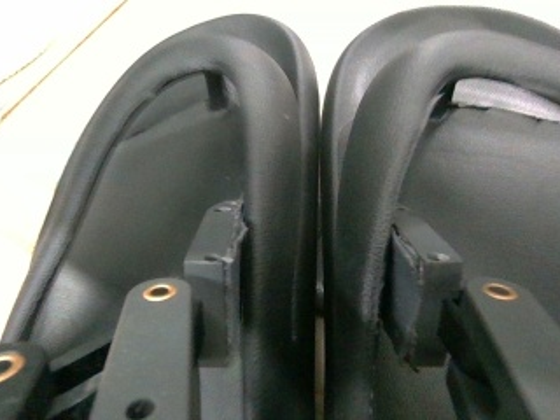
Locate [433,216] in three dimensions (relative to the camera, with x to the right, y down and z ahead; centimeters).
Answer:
(5.8, 0.2, 14.4)

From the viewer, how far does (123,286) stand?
0.420 feet

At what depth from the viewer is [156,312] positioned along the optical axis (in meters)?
0.064

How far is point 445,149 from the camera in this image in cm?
16.0

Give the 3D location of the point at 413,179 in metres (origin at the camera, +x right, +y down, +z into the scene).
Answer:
(0.054, -0.012, 0.153)

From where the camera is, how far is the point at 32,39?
0.293m

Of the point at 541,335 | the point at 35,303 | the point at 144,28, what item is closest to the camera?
the point at 541,335

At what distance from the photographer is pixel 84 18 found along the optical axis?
29.5cm

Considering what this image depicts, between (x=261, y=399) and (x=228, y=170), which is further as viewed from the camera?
(x=228, y=170)

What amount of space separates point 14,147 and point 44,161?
3.0 centimetres

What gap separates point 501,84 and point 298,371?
0.138 meters

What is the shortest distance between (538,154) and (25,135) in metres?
0.279

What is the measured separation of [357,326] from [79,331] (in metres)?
0.089

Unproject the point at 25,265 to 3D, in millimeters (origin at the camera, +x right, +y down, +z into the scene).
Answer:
(-126, 27, 186)

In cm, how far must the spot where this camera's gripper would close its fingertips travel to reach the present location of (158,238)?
5.6

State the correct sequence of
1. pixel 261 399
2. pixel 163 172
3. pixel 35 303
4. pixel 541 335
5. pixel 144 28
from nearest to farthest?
pixel 541 335, pixel 261 399, pixel 35 303, pixel 163 172, pixel 144 28

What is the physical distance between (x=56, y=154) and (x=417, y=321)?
223 mm

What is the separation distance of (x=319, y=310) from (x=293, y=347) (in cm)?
1.4

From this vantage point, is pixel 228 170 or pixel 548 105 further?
pixel 548 105

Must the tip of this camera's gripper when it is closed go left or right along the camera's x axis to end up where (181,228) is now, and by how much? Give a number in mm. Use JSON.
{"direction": "left", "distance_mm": 42}

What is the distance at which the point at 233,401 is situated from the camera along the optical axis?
0.083 m

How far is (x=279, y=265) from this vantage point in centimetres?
9.0

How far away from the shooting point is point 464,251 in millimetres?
134

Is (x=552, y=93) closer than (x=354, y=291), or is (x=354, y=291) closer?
(x=354, y=291)

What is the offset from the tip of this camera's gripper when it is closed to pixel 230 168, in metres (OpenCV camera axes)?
(-0.026, -0.022, 0.028)

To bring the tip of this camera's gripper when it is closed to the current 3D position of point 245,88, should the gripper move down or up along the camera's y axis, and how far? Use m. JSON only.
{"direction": "up", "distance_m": 0.042}

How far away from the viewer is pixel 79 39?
0.281m
